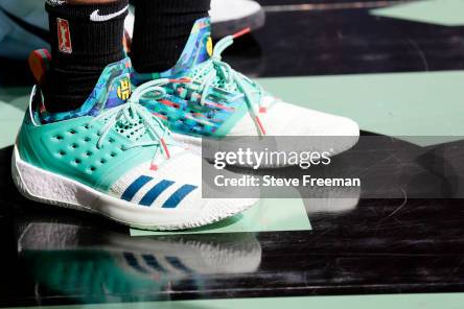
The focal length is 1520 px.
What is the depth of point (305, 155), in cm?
179.1
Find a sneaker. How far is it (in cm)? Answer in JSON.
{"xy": [112, 159], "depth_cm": 167.6}
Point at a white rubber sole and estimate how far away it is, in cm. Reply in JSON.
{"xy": [112, 205], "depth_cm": 167.1}
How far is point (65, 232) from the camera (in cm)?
167.7
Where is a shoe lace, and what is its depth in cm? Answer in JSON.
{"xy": [234, 78], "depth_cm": 179.2}
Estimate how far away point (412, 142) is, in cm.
185.8
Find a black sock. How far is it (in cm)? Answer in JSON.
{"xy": [168, 6], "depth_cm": 174.1}
